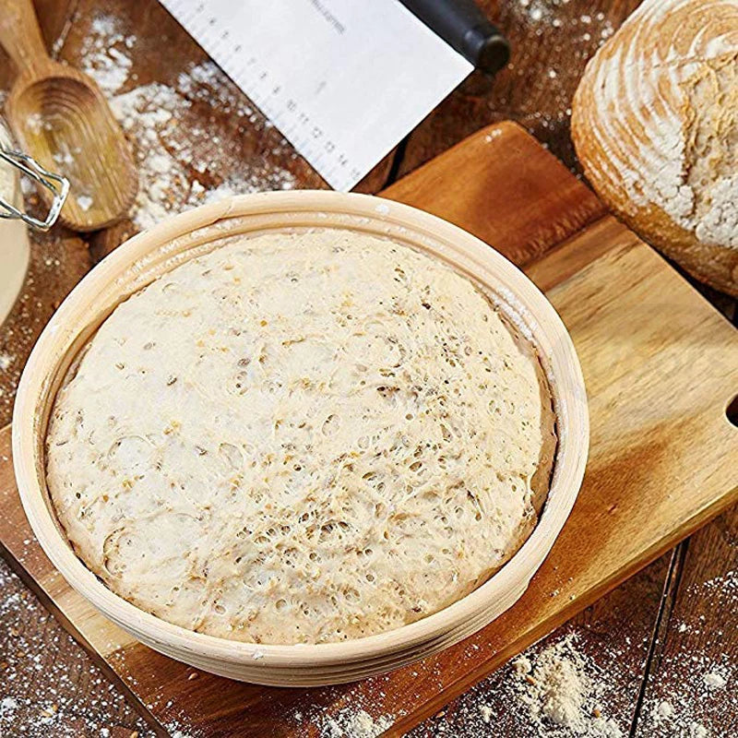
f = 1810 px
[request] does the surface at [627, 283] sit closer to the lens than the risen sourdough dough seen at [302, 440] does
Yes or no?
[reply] no
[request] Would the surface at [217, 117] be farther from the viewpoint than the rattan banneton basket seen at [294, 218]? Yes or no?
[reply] yes
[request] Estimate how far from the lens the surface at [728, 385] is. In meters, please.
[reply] Roughly 0.895 m from the viewpoint.
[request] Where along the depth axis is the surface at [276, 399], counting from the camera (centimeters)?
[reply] The camera is 76.8 cm from the surface at [276, 399].
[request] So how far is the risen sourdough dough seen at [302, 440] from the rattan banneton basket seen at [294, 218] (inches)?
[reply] Looks like 5.5 in.
